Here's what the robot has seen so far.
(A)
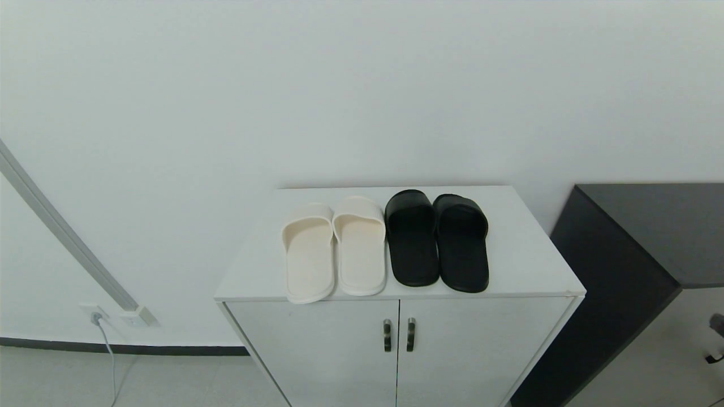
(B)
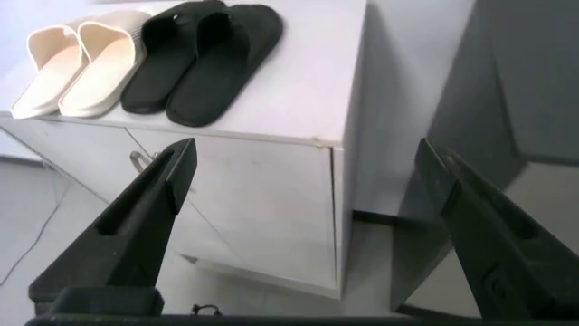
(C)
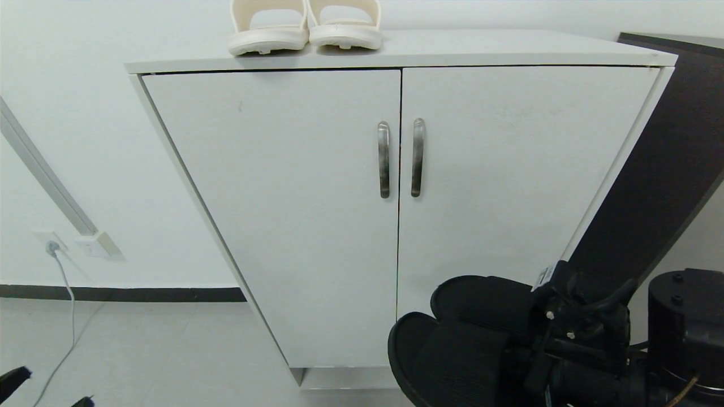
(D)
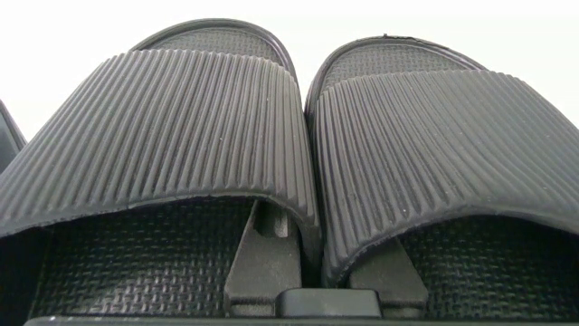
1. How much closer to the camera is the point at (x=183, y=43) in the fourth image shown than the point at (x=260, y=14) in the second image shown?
287 millimetres
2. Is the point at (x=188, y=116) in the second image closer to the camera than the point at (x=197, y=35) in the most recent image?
no
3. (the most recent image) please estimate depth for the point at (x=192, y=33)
around 162 millimetres
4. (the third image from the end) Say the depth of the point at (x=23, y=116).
around 462 millimetres
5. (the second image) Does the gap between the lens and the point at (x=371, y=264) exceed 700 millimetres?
yes
